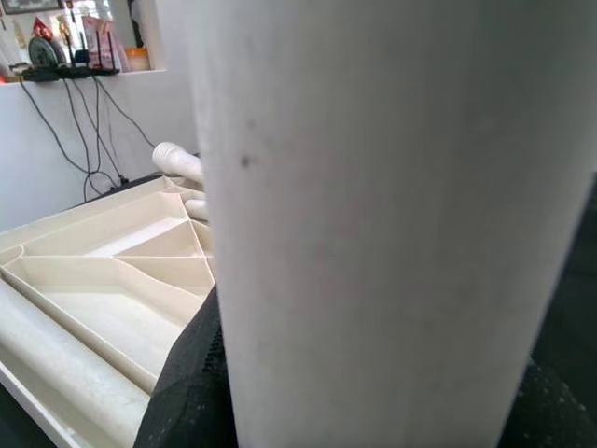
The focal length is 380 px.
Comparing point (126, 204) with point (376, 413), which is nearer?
point (376, 413)

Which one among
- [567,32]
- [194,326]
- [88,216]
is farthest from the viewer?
[88,216]

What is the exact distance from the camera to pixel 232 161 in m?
0.051

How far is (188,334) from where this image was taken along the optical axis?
7.2 cm

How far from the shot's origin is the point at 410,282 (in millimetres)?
51

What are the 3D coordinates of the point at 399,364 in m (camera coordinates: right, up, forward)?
(0.015, -0.021, 0.056)

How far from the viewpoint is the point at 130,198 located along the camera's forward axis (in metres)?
0.407

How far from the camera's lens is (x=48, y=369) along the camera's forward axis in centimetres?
19.7

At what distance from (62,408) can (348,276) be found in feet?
0.631

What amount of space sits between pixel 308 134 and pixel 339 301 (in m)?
0.023

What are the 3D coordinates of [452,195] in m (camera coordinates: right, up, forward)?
(0.019, 0.004, 0.046)

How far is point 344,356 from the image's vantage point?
2.21 inches

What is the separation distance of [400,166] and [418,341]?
2.6cm

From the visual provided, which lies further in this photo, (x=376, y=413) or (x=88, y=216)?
(x=88, y=216)

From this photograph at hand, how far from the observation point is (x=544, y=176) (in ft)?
0.152

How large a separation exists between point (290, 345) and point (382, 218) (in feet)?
0.082

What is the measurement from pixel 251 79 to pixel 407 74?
0.018 meters

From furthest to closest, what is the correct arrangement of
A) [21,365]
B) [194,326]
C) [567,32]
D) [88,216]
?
[88,216] > [21,365] > [194,326] > [567,32]

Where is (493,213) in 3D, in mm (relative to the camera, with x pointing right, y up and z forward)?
(24, 1, 46)

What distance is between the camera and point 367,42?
42 millimetres

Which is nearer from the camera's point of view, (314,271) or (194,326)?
(314,271)

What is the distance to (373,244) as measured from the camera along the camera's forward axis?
0.049 m
